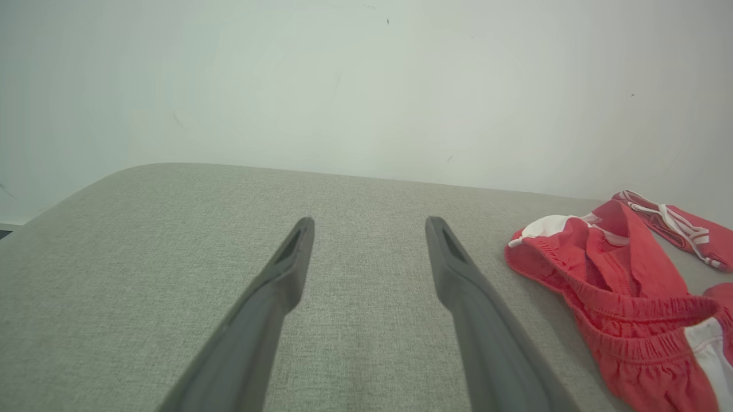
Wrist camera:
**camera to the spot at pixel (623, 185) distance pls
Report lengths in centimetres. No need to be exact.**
Approximately 69 centimetres

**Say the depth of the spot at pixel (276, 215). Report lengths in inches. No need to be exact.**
Approximately 12 inches

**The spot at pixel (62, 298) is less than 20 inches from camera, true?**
Yes

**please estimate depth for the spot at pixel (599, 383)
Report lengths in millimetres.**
Approximately 194 millimetres

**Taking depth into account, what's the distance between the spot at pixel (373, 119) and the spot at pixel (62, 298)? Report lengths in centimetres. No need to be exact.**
Approximately 53 centimetres

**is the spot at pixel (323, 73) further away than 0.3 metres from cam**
Yes

